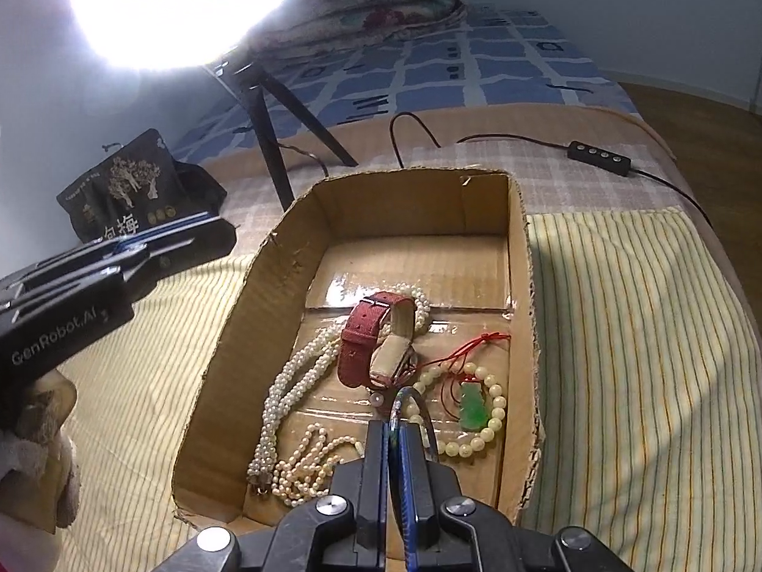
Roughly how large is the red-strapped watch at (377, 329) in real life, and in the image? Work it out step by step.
Real size ≈ 5.9 cm
Edge pixels: (371, 388), (381, 291)
Apparent size = √((381 − 371)² + (388 − 291)²) = 98 px
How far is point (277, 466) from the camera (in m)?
0.22
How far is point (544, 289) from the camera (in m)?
0.25
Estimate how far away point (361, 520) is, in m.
0.08
